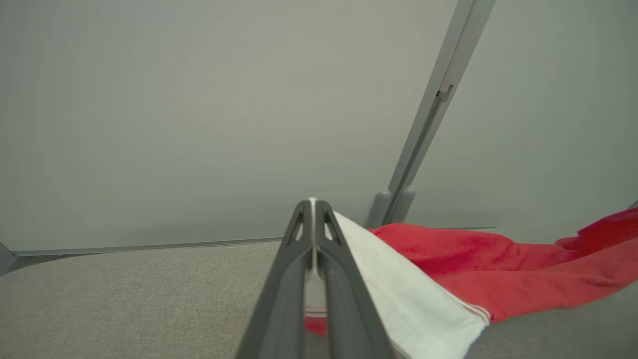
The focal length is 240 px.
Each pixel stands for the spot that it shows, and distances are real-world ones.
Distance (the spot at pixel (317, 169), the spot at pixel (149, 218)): 38.1 centimeters
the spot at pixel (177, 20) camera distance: 32.1 centimeters
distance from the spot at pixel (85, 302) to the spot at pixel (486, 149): 78.8 centimeters
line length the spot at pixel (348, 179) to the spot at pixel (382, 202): 13.1 centimeters
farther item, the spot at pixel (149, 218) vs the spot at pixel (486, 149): The spot at pixel (486, 149)
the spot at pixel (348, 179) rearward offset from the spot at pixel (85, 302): 35.8 centimeters
